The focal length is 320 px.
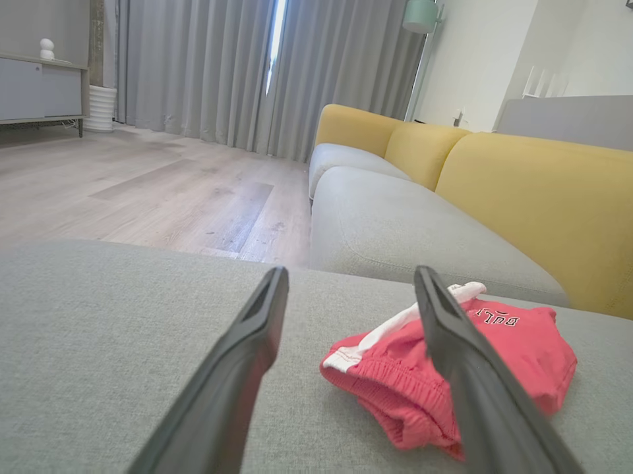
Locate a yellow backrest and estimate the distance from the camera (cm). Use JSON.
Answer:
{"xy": [586, 210], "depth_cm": 72.8}

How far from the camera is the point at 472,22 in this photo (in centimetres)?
225.3

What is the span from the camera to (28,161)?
5.822ft

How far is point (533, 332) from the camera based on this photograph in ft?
1.003

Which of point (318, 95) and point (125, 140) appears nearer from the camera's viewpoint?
point (125, 140)

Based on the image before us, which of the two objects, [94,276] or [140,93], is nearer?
[94,276]

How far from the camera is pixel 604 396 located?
274 millimetres

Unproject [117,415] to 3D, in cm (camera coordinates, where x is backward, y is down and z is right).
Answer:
(-19.8, 10.8, -12.0)

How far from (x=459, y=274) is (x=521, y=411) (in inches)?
25.31

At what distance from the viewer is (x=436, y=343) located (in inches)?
3.07

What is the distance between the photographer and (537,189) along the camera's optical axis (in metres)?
0.912

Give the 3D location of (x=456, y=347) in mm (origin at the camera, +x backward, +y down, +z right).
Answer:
(-71, 26, 33)

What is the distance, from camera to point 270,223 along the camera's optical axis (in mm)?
1655

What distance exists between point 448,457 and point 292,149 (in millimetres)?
3608

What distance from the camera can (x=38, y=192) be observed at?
1.436 metres

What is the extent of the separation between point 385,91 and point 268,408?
3.695 metres

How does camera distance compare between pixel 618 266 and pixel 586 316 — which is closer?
pixel 586 316

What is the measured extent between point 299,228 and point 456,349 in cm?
160.2
